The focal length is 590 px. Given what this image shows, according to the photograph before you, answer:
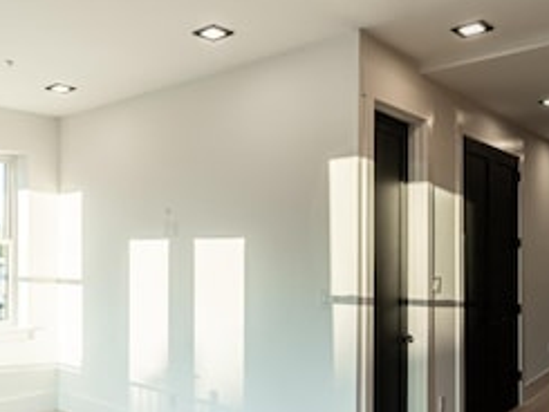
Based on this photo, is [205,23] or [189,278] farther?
[189,278]

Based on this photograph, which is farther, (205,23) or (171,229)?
(171,229)

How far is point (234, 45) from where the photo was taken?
352 cm

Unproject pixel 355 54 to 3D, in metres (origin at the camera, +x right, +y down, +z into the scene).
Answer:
(0.41, -0.81, 3.33)

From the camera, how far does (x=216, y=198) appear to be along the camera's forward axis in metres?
3.93

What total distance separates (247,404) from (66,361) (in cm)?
214

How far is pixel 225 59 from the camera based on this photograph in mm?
3752

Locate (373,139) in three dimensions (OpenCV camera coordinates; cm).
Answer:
(53, -36, 344)

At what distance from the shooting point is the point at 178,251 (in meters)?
4.13

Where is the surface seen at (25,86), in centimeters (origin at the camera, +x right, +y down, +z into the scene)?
(-185, -87, 423)

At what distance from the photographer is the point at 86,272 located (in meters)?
4.83

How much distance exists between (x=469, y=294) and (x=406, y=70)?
1.82 meters

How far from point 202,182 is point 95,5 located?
145cm

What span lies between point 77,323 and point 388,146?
298cm

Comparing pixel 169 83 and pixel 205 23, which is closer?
pixel 205 23

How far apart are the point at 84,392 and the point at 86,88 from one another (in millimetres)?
2530

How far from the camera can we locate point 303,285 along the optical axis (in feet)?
11.4

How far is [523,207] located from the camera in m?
5.73

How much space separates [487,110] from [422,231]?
1513 mm

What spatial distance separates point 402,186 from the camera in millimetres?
4015

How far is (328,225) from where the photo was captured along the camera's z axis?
3.40 m
